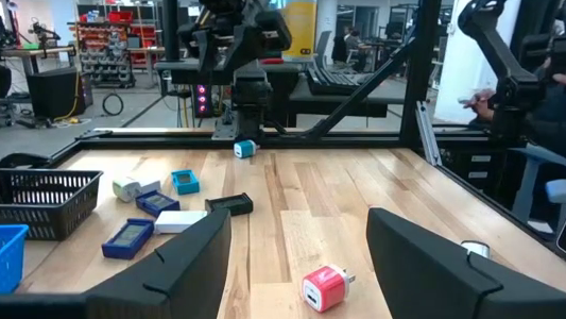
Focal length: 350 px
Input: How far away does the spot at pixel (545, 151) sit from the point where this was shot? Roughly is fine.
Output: 75 cm.
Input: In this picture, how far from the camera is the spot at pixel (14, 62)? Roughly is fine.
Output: 385 cm.
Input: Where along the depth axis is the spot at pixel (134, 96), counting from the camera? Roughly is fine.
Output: 416 cm.
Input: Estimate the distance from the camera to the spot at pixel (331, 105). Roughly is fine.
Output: 103 cm.
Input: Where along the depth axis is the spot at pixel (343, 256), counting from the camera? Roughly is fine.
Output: 40 cm.
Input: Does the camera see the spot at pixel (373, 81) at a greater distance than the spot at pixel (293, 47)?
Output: No.
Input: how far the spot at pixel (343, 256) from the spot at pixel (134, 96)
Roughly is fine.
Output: 430 cm.
